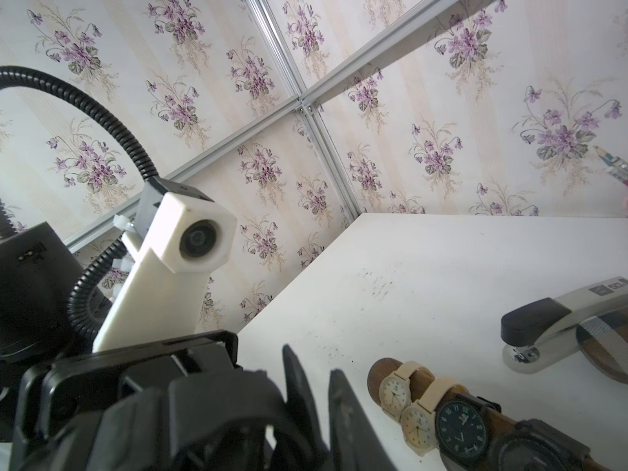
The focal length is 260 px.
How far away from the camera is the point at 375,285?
567 mm

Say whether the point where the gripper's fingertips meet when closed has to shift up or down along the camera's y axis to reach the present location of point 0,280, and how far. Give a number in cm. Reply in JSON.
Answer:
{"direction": "up", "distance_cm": 2.8}

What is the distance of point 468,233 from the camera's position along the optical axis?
56.2cm

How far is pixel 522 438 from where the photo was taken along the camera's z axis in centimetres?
20.0

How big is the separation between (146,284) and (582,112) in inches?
23.49

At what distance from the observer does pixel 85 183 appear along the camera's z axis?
0.532m

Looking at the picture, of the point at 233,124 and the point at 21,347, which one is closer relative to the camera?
the point at 21,347

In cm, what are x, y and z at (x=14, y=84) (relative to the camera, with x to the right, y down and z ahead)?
(-17.2, -8.0, 13.7)

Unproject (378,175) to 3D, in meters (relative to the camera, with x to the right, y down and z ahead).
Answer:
(0.182, -0.161, 0.779)

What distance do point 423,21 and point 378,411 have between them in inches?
22.20

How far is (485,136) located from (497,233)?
174mm

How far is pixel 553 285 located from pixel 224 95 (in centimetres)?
75.4

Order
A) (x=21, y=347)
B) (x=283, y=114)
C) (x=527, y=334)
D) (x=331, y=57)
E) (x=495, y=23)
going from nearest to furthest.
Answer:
(x=21, y=347) → (x=527, y=334) → (x=495, y=23) → (x=331, y=57) → (x=283, y=114)

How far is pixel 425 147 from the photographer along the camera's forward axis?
0.629m

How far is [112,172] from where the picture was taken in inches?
21.96

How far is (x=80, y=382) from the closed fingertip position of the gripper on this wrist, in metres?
0.085

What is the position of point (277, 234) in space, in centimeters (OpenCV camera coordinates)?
(-11.3, -0.3, 79.7)

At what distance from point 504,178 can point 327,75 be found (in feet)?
1.441

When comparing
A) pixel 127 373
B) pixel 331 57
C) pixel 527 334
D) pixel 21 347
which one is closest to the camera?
pixel 127 373

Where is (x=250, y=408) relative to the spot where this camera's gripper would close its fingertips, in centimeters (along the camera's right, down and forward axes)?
(-1.1, -0.5, -2.3)

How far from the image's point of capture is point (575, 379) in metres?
0.299

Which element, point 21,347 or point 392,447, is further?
point 392,447

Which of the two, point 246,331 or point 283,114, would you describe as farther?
point 283,114

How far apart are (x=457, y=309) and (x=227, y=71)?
2.376 feet

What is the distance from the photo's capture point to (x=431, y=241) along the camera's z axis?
59.5 cm

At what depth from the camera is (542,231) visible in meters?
0.475

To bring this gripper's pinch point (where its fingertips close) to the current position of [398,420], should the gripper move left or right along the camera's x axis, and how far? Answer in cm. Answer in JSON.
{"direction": "right", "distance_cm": 8.8}
